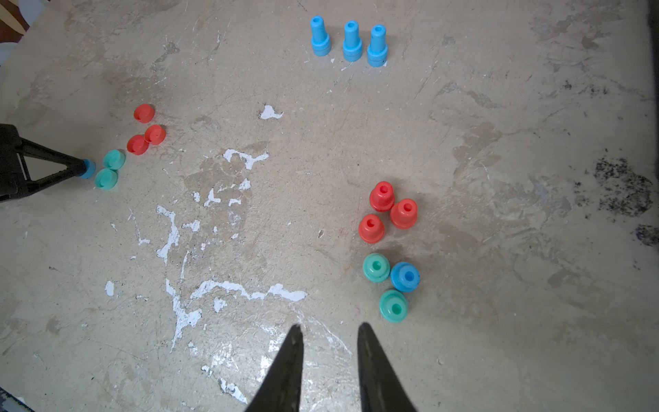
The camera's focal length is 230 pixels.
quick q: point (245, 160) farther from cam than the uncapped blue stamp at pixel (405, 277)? yes
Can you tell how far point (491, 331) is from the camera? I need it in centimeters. 20.6
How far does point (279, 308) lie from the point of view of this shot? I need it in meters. 0.238
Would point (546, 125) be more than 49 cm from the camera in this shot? no
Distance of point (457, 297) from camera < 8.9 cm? no
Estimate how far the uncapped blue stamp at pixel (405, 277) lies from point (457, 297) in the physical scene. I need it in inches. 2.4
